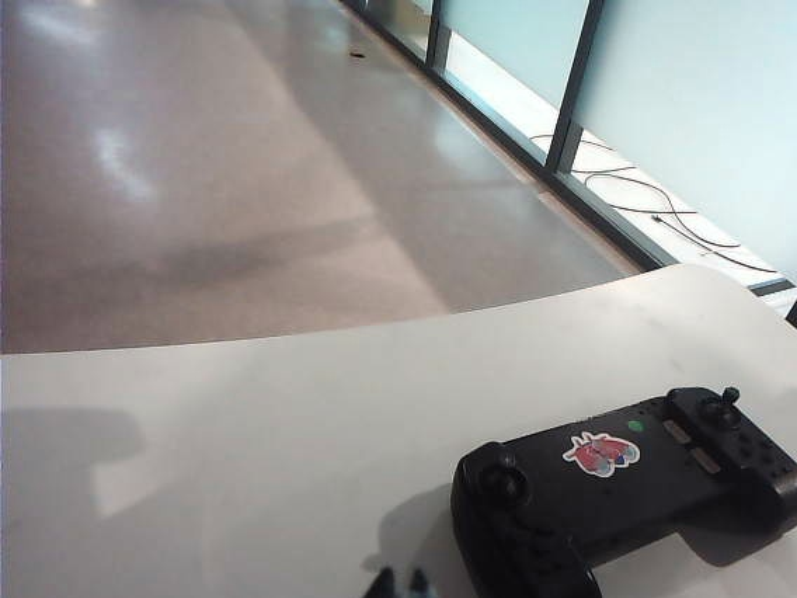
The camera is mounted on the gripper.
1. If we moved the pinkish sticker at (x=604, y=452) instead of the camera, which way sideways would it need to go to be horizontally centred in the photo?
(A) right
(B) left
(B) left
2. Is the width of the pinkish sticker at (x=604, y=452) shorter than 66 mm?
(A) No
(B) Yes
(B) Yes
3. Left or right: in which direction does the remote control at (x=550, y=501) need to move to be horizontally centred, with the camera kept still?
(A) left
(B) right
(A) left
